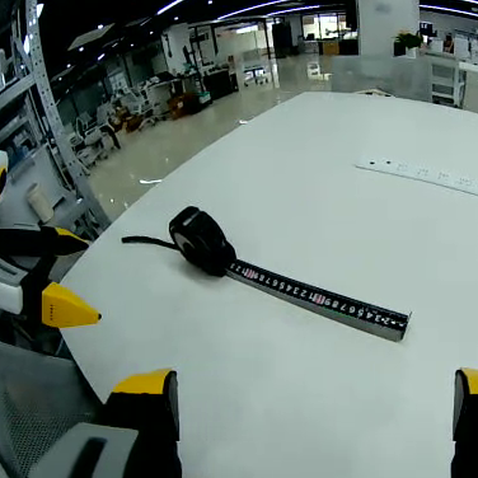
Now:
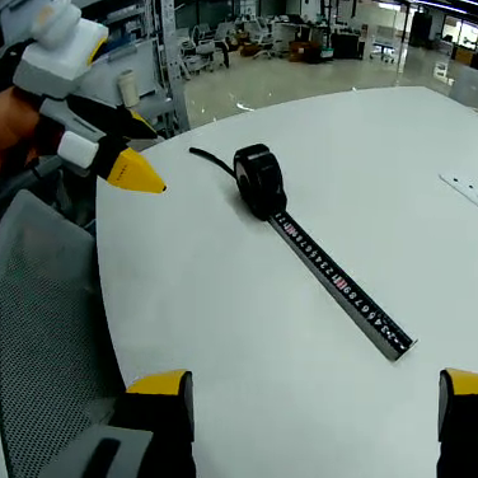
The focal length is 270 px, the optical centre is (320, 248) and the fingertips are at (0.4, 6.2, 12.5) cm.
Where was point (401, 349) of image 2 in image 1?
[401, 327]
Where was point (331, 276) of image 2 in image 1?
[307, 297]
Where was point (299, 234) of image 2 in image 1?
[260, 274]
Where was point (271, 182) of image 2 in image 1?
[214, 239]
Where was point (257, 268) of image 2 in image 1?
[237, 321]
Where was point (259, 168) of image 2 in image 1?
[198, 230]
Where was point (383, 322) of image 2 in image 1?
[373, 313]
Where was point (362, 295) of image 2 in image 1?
[344, 299]
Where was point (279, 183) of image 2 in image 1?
[221, 237]
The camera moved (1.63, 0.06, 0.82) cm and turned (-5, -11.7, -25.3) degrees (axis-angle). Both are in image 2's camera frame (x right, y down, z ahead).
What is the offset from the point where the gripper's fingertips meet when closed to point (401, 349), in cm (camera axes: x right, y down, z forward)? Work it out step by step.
In image 1: (401, 327)
Lens distortion: too large to triangulate
Depth ≈ 23.9 cm
Right of the camera ≈ 7.8 cm
Down from the camera ≈ 9.8 cm
Offset = (right, down, depth) - fingertips = (7.8, 9.8, 23.9) - (0.4, 6.2, 12.5) = (7.4, 3.6, 11.4) cm
Between the fingers? no
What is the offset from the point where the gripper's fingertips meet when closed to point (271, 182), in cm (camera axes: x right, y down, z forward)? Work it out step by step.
In image 1: (214, 239)
Lens distortion: too large to triangulate
Depth ≈ 32.2 cm
Right of the camera ≈ -6.0 cm
Down from the camera ≈ -8.1 cm
Offset = (right, down, depth) - fingertips = (-6.0, -8.1, 32.2) - (0.4, 6.2, 12.5) = (-6.4, -14.3, 19.7) cm
Between the fingers? no
